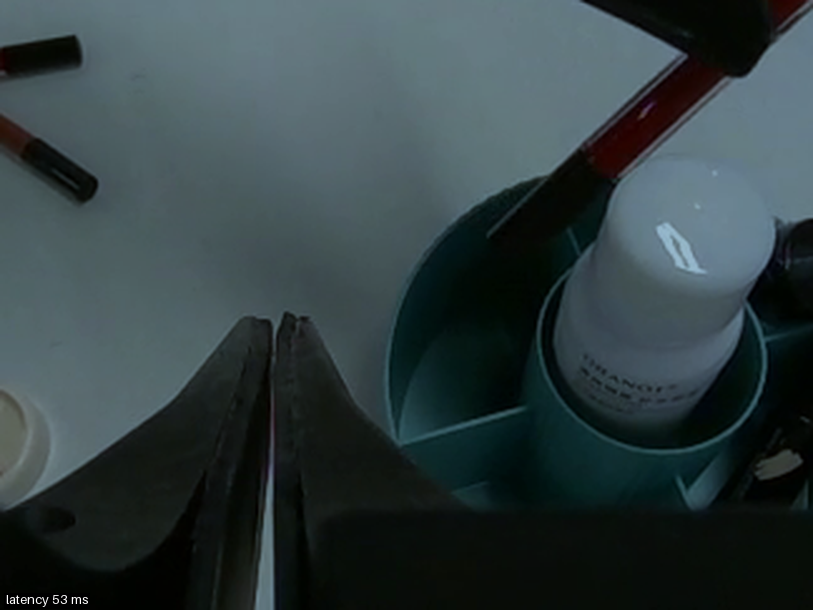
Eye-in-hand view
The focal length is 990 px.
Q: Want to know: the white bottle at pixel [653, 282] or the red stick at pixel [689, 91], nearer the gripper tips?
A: The white bottle
